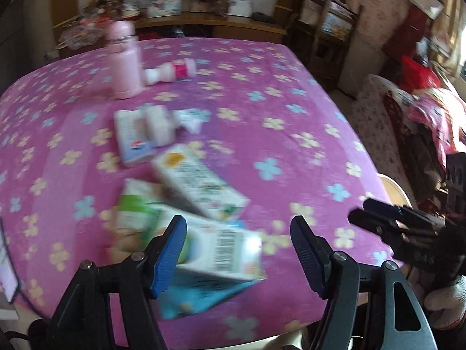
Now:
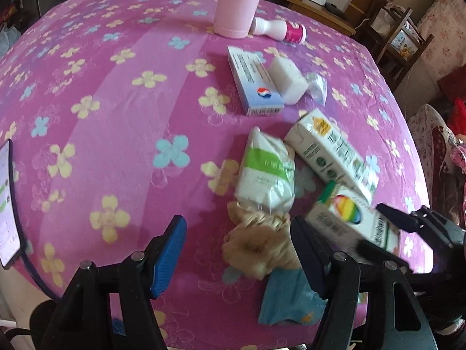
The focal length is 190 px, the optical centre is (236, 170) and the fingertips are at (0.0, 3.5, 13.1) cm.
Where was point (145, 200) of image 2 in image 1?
[74, 242]
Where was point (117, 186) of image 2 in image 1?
[60, 236]
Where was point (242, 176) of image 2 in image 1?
[116, 218]
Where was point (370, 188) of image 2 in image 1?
[222, 208]
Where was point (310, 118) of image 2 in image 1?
[164, 156]
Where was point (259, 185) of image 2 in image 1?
[125, 222]
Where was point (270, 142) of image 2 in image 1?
[135, 186]
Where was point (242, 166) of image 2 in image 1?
[117, 210]
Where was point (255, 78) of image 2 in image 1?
[133, 134]
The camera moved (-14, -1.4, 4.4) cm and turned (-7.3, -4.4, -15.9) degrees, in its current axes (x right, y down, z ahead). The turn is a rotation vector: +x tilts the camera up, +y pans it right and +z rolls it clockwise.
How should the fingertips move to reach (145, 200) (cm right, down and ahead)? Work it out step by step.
In image 1: (74, 242)
Lens distortion: too large to triangulate
Estimated depth ≈ 14.8 cm
Right of the camera ≈ -7.9 cm
Down from the camera ≈ 2.6 cm
Offset = (right, down, depth) - fingertips = (-7.9, 2.6, 14.8) - (0.0, 3.5, 13.1) = (-7.9, -0.9, 1.7) cm
Would closing now pinch that exact spot? no
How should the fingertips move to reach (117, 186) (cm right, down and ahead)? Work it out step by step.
In image 1: (60, 236)
Lens distortion: too large to triangulate
Estimated depth ≈ 14.6 cm
Right of the camera ≈ -10.8 cm
Down from the camera ≈ 1.5 cm
Offset = (right, down, depth) - fingertips = (-10.8, 1.5, 14.6) - (0.0, 3.5, 13.1) = (-10.8, -2.0, 1.5) cm
Would closing now pinch that exact spot? no
